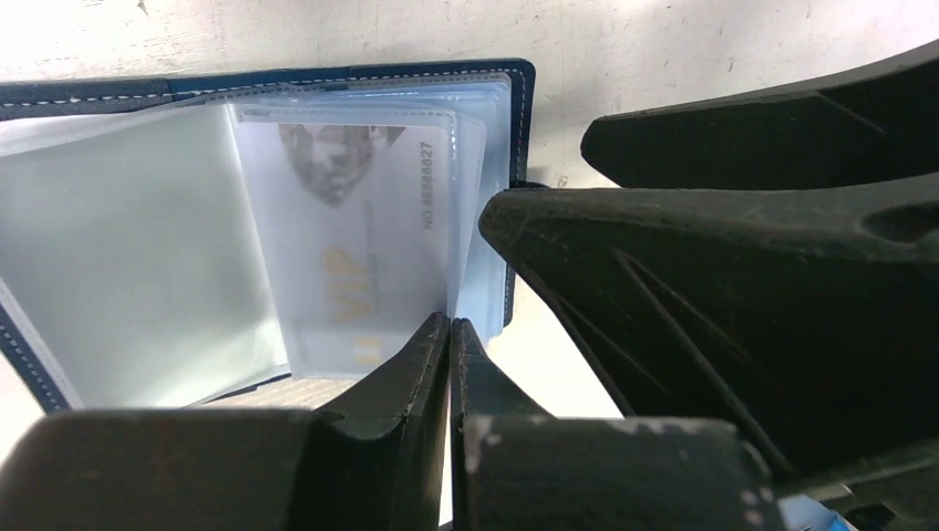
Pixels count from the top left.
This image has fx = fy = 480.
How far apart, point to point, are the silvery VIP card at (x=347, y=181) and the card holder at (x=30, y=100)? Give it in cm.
roughly 7.2 centimeters
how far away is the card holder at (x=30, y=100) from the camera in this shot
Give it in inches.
4.3 inches, roughly.
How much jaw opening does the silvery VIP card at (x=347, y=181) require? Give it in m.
Just about 0.057 meters.
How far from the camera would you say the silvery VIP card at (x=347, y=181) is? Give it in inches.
Maybe 5.2 inches.
